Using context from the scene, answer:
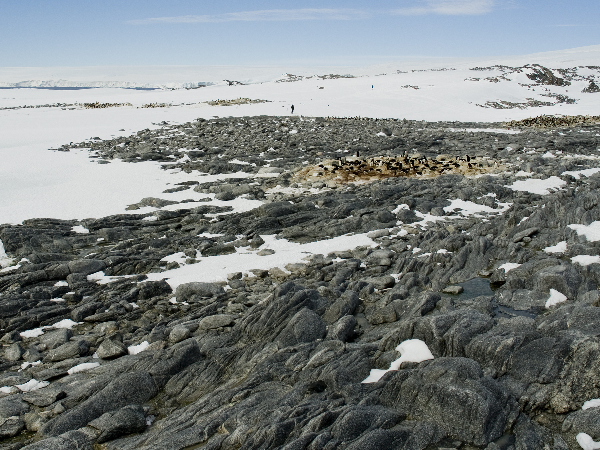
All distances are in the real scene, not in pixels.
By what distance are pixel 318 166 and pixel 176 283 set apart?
44.8 ft

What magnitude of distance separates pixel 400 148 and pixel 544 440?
86.0 ft

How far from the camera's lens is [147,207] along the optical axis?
1941cm

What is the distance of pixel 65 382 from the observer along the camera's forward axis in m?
8.67

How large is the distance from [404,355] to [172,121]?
39.1m

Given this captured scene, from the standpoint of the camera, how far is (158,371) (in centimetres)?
855

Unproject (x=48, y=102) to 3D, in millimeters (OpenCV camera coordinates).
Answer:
(-37141, -18089, 72982)

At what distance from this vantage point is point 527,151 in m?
29.5

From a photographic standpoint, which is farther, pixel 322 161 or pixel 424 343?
pixel 322 161

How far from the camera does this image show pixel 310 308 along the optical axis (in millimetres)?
10445

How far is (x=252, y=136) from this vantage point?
35902 millimetres

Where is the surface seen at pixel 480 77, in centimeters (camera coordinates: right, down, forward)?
(2708, -2224, 7446)

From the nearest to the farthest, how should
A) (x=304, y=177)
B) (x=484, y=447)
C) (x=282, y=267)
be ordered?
1. (x=484, y=447)
2. (x=282, y=267)
3. (x=304, y=177)

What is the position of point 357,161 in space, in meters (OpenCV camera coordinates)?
(2.89, -3.21, 24.97)

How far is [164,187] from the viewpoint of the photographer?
2250 cm

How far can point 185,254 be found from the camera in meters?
14.8

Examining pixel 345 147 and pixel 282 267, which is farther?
pixel 345 147

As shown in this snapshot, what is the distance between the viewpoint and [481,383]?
685 cm

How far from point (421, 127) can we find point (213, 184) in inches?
1006

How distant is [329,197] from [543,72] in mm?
68593

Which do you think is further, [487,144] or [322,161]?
[487,144]

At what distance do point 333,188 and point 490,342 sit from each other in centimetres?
1467

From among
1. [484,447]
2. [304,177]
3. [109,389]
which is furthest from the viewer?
[304,177]
